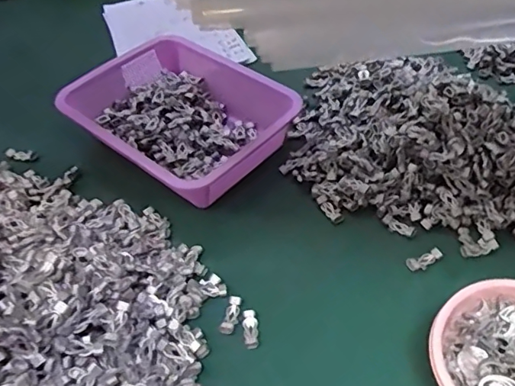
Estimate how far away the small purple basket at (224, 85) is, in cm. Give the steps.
Edge pixels: (110, 60), (261, 163)
True size ≈ 26.1 cm
Size in the image = √((261 − 110)² + (163 − 60)²) = 183 px
Focal length ≈ 510 px
Distance from the camera = focal length × true size / size in the image = 510 × 26.1 / 183 = 72.7 cm
